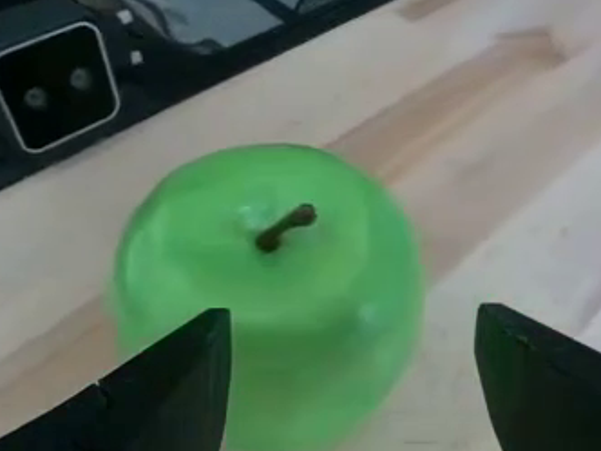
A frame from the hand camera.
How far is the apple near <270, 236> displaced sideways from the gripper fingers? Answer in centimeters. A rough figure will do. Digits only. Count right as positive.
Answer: -2
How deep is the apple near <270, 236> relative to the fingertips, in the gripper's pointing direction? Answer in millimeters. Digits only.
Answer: 25
